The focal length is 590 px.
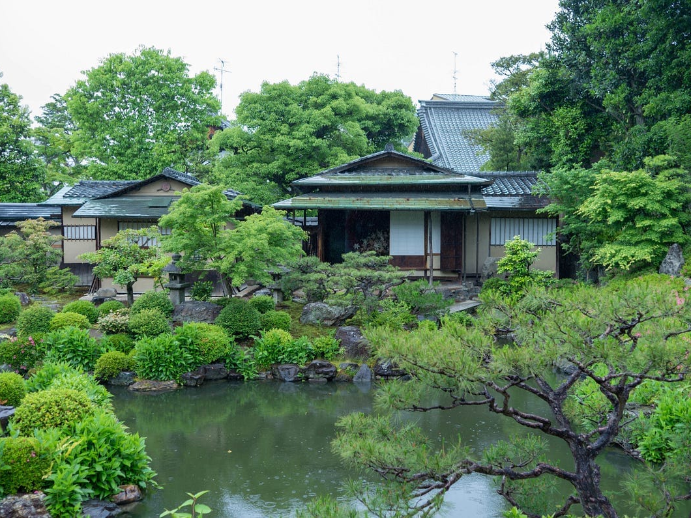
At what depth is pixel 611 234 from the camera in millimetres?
14425

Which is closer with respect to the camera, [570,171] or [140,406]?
[140,406]

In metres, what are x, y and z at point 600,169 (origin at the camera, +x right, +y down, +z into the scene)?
(6.49, -2.27, 15.25)

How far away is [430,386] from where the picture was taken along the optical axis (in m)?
4.85

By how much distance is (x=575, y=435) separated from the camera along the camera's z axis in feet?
16.4

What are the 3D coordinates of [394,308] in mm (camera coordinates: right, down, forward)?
(1087, 1111, 13343)

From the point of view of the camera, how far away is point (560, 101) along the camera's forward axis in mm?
17896

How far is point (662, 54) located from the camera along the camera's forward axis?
1452 centimetres

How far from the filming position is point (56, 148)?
93.9 feet

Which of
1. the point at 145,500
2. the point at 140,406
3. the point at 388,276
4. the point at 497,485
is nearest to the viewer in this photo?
the point at 497,485

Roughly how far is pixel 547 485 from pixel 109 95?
23492 millimetres

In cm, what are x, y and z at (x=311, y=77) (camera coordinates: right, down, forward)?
(-129, -683, 2233)

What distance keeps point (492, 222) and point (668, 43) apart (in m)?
6.53

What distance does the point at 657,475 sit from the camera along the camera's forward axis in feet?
15.7

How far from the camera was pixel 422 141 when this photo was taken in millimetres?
30715

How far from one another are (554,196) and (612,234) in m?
2.03

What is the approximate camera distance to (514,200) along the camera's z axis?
58.3ft

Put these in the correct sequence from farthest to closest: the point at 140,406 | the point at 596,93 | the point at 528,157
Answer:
the point at 528,157, the point at 596,93, the point at 140,406

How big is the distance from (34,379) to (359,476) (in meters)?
5.28

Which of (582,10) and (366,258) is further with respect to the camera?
(582,10)

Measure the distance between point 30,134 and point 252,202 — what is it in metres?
11.7

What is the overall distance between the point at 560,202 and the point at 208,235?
9.67m
